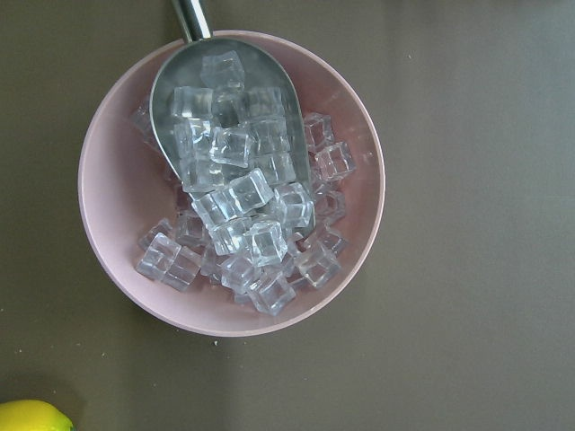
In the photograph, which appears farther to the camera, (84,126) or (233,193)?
(84,126)

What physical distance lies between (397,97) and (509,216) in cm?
14.4

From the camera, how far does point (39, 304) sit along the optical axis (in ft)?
1.19

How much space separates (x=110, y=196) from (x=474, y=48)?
0.33m

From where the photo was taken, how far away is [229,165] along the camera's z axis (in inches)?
10.89

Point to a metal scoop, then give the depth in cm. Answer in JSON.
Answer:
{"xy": [169, 90], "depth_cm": 27.0}

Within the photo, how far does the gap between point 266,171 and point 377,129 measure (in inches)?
5.49

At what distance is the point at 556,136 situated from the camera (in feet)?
1.21

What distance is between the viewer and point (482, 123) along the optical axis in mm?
367

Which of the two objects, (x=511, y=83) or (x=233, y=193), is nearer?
(x=233, y=193)

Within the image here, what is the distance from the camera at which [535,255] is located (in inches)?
14.38

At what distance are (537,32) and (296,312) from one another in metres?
0.33

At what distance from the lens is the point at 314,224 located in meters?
0.28

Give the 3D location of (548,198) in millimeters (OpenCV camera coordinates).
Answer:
(229, -14, 366)

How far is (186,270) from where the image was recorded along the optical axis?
0.30 m

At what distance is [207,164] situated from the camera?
277 millimetres

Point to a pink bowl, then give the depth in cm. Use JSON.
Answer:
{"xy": [103, 206], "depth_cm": 28.4}

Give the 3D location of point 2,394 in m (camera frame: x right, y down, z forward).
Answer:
(-0.251, 0.158, 0.361)
